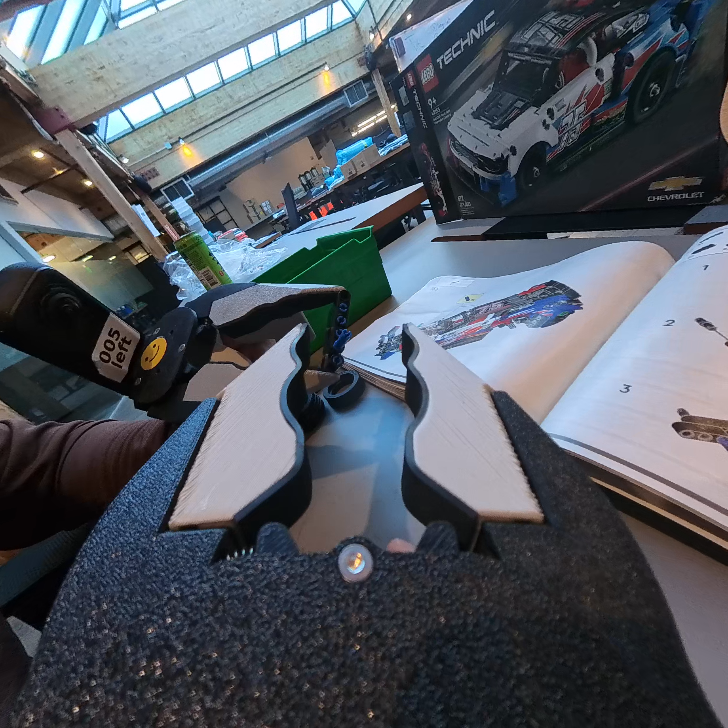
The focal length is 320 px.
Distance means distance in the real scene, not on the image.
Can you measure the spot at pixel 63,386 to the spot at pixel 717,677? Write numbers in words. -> four thousand nine hundred fourteen millimetres
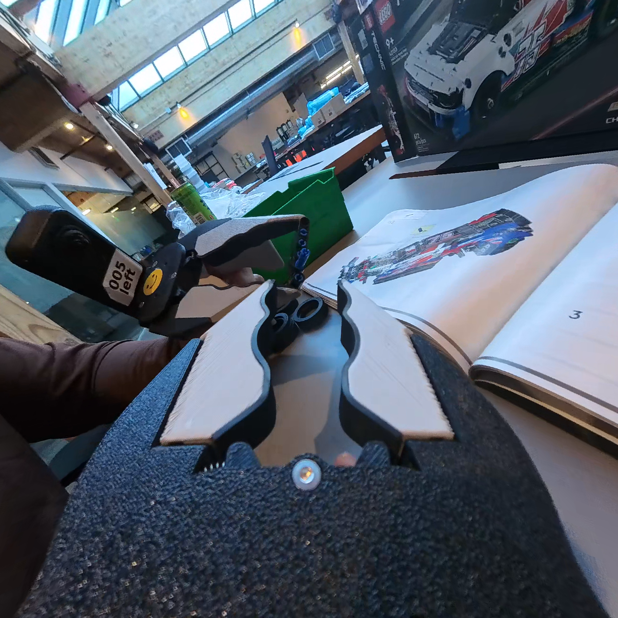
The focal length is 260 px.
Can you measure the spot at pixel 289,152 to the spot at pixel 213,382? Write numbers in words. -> four thousand four hundred forty-seven millimetres
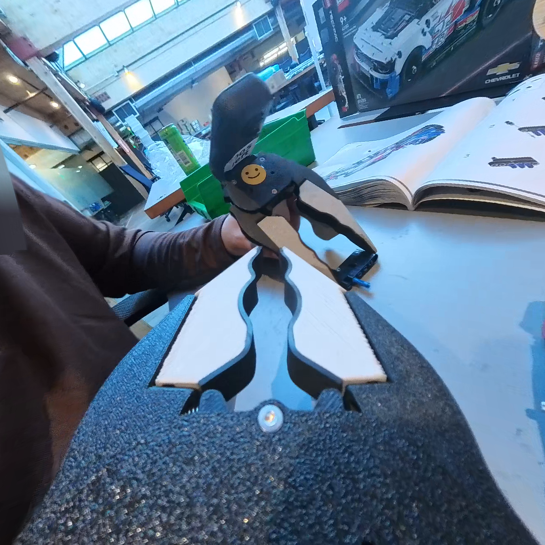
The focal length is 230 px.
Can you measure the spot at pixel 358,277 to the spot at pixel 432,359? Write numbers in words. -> eighty-nine millimetres
